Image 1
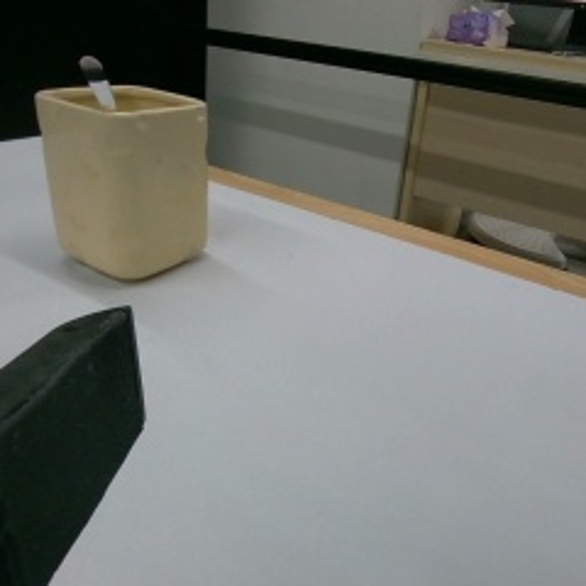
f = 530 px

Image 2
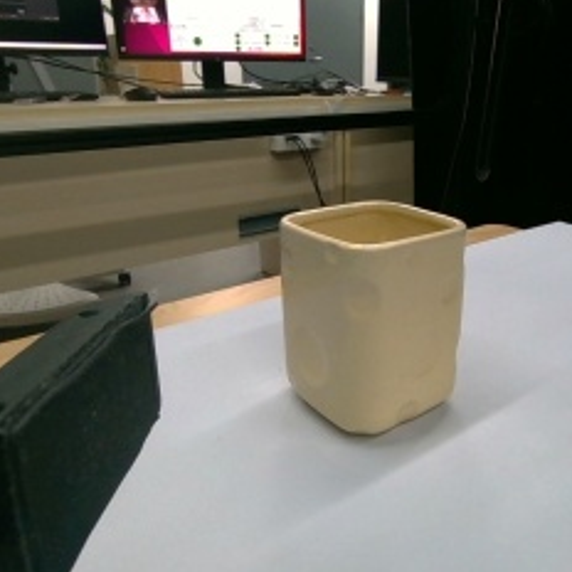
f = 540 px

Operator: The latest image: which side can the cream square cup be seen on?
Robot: right
